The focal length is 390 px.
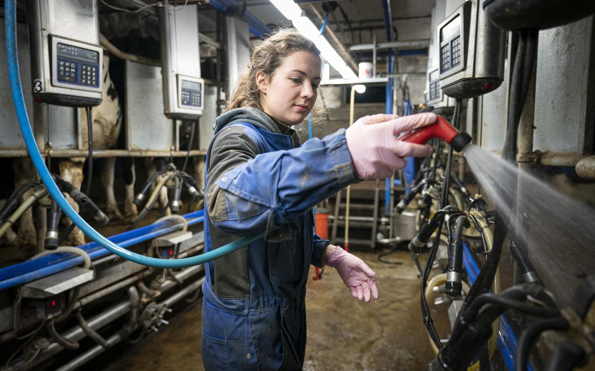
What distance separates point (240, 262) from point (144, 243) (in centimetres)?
221

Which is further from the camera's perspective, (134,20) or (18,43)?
(134,20)

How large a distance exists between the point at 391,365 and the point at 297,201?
2.53 meters

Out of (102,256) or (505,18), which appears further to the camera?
(102,256)

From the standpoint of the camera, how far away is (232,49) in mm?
4801

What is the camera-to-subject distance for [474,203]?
73.2 inches

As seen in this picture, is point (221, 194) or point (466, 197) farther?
point (466, 197)

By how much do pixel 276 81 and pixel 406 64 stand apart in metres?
8.33

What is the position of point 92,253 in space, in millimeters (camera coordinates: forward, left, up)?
(2547, 1353, -452)

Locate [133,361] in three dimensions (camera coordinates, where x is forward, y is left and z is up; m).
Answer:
(2.96, 1.26, -1.35)

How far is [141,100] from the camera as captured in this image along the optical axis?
4.29 metres

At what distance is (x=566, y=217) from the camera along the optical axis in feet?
5.98

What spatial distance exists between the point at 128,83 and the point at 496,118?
361 cm

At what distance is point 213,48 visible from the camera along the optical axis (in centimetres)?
632

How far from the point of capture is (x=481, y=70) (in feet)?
5.08

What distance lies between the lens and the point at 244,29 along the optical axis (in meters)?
5.02

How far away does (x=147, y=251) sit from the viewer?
317 centimetres

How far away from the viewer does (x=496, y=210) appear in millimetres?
933

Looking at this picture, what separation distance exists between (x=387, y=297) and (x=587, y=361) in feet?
11.9

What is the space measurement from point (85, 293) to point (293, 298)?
6.25 ft

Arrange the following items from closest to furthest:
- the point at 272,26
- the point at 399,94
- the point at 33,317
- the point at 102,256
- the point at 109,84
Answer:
the point at 33,317 → the point at 102,256 → the point at 109,84 → the point at 272,26 → the point at 399,94

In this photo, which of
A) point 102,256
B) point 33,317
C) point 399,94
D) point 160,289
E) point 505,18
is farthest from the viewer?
point 399,94

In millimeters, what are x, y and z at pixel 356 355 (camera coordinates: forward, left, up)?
(3016, -460, -1335)
